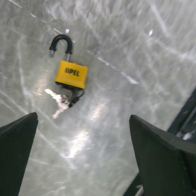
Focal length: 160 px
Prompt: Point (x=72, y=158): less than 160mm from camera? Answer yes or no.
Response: No.

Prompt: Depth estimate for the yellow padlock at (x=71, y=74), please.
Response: 242mm.

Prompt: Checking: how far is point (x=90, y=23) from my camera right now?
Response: 260mm.

